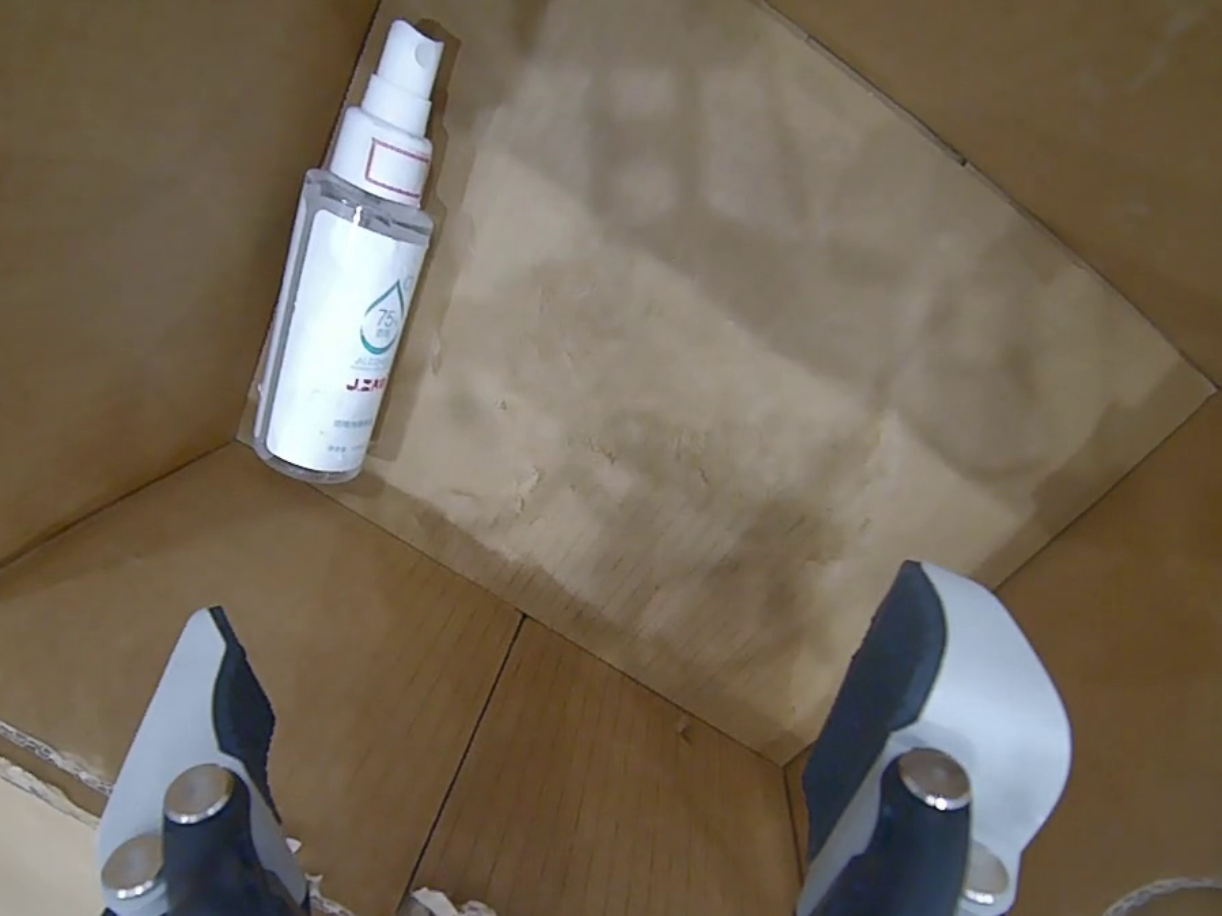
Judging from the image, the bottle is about 15 centimetres long.
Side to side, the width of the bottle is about 4 centimetres.
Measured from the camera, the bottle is 19 centimetres away.
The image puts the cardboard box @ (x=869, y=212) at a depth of 20 centimetres.
